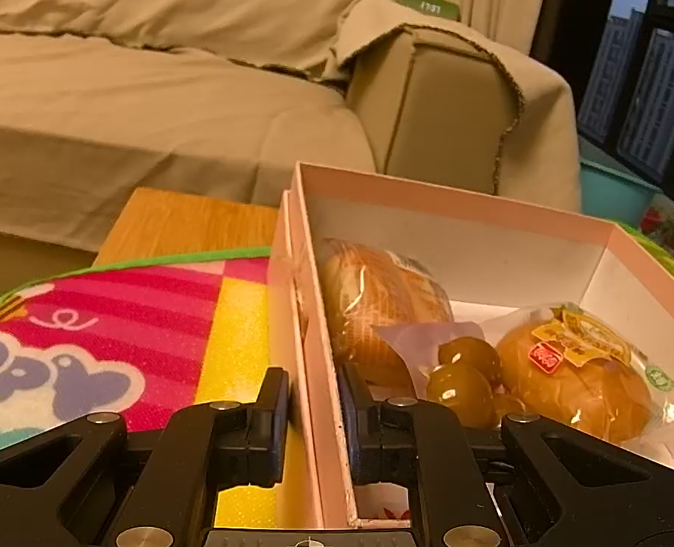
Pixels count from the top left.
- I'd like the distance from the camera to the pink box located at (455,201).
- It's 11.0 inches away.
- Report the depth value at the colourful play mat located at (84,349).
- Roughly 8.1 inches from the viewpoint.
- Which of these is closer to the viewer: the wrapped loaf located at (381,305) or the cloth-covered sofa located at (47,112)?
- The wrapped loaf is nearer the lens.
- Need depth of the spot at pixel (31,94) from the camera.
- I'd say 28.9 inches.
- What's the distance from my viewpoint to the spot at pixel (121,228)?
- 12.8 inches from the camera.
